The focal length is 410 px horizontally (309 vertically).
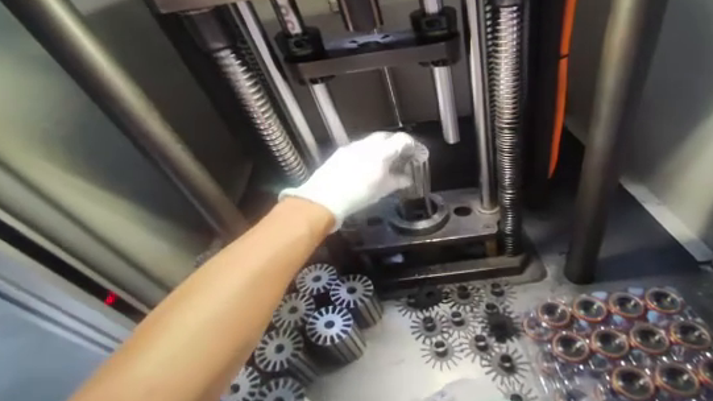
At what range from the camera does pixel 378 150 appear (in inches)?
15.78

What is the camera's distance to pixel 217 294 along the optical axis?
272 mm

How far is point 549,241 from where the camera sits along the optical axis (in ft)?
2.047

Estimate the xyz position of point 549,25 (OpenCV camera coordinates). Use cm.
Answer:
(20.6, -24.4, 38.4)

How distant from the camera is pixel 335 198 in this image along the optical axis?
0.381m

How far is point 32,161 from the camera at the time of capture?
0.457 m

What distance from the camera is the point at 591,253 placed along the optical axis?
52.5cm

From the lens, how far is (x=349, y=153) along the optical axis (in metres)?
0.409

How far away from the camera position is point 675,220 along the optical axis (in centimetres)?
61.1

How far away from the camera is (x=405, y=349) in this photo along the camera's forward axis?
56.9 centimetres

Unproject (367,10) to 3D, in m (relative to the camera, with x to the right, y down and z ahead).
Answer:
(0.009, -0.203, 0.298)

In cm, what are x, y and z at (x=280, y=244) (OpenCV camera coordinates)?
(-5.2, 3.7, 31.3)
